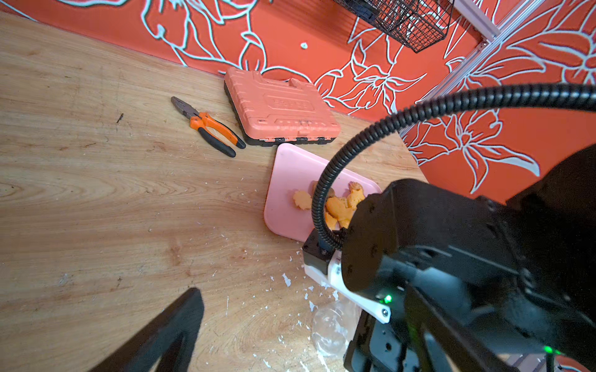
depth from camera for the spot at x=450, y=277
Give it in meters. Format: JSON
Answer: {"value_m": 0.095}
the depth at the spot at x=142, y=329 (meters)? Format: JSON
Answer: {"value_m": 0.069}
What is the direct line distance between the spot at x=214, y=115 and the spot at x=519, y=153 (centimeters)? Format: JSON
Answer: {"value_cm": 85.4}
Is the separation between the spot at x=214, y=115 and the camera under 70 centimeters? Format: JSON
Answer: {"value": true}
